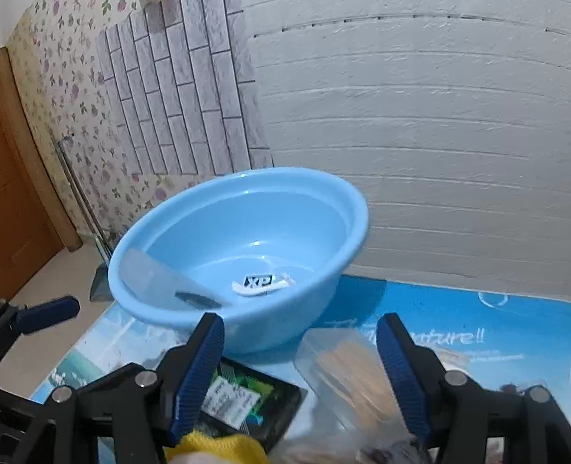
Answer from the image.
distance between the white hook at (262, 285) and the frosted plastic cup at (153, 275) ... 14 cm
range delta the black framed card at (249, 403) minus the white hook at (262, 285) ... -14 cm
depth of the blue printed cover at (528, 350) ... 19 cm
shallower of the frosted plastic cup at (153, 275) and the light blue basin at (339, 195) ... the frosted plastic cup
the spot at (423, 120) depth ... 59 cm
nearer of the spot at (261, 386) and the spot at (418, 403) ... the spot at (418, 403)
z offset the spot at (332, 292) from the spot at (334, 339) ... 4 cm
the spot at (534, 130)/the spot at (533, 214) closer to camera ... the spot at (534, 130)
